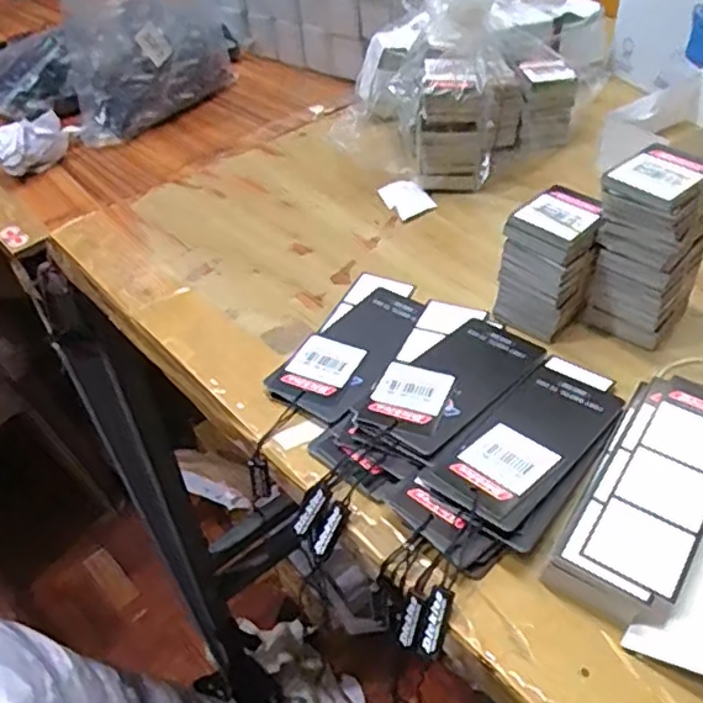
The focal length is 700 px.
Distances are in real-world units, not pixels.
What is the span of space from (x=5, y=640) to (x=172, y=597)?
0.494m

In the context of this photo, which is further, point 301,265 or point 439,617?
point 301,265

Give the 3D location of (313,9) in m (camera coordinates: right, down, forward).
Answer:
(-0.036, -0.326, 0.671)

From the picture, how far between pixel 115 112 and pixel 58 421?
67.7cm

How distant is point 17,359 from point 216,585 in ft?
1.448

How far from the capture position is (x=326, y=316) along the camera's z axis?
423 mm

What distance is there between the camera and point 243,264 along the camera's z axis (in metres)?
0.465

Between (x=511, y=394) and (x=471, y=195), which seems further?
(x=471, y=195)

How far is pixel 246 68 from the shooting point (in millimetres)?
733

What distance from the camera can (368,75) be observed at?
1.934 feet

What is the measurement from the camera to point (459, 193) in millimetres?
517

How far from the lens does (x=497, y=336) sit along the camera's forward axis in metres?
0.397

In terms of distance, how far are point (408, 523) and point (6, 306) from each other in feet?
2.705

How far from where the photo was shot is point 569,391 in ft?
1.179

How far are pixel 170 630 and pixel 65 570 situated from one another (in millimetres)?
276

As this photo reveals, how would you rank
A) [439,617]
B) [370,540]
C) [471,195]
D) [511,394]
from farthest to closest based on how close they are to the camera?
1. [471,195]
2. [511,394]
3. [370,540]
4. [439,617]

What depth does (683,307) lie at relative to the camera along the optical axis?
1.362ft

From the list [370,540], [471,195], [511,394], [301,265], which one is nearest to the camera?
[370,540]

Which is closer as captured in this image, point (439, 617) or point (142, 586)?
point (439, 617)

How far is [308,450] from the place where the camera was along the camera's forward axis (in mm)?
351

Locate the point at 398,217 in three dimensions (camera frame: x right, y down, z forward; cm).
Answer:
(3.4, -9.5, 49.9)

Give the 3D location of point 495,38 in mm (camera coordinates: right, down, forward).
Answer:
(107, -233, 525)

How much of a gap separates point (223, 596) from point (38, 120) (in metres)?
0.584
